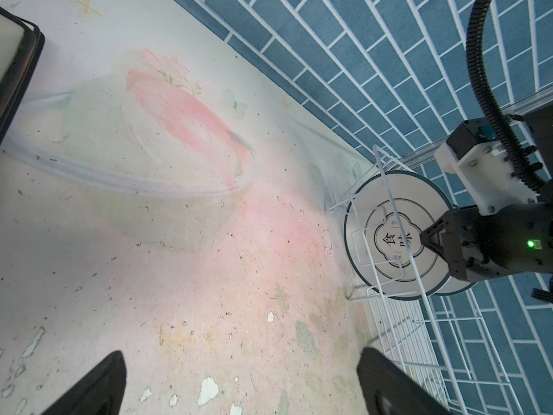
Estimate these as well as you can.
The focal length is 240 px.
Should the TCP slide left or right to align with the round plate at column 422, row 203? Right
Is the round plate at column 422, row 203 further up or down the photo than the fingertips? Up
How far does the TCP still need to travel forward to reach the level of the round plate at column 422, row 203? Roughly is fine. Roughly 9 inches
